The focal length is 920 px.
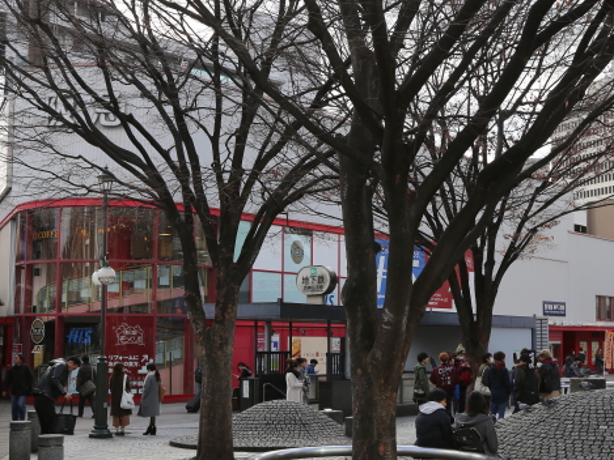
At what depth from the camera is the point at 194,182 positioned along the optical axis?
13.9m

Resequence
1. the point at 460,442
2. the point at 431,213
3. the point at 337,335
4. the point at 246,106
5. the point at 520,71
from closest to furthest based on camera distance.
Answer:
1. the point at 520,71
2. the point at 460,442
3. the point at 246,106
4. the point at 431,213
5. the point at 337,335

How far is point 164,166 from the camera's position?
2743cm

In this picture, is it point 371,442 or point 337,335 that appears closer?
point 371,442

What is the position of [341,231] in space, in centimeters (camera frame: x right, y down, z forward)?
(125, 8, 3390)

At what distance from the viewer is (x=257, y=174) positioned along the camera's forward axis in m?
13.1

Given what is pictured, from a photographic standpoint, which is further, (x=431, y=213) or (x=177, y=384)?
(x=177, y=384)

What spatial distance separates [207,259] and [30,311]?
270 inches

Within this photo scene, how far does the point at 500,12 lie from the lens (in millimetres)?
8429

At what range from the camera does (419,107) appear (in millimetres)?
13812

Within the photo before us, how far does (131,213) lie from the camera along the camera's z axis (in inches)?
1088

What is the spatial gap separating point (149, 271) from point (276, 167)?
682 inches

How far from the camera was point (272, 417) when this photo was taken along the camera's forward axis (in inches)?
703

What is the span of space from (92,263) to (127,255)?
1283 mm

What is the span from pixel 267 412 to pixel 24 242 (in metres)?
20.2

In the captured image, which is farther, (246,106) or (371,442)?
(246,106)

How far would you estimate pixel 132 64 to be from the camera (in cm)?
1323

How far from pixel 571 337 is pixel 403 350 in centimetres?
5396

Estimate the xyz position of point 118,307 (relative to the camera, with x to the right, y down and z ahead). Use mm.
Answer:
(-6687, 2768, 32823)

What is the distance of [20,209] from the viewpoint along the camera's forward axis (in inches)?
1422

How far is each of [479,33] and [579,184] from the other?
852 centimetres

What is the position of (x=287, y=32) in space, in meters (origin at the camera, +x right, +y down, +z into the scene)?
(-0.25, -2.52, 11.82)

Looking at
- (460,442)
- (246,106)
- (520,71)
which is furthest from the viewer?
(246,106)
